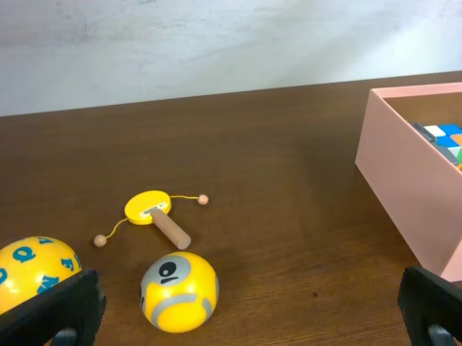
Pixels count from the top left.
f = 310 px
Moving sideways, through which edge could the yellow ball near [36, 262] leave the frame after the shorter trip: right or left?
Left

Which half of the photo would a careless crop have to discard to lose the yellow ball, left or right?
Left

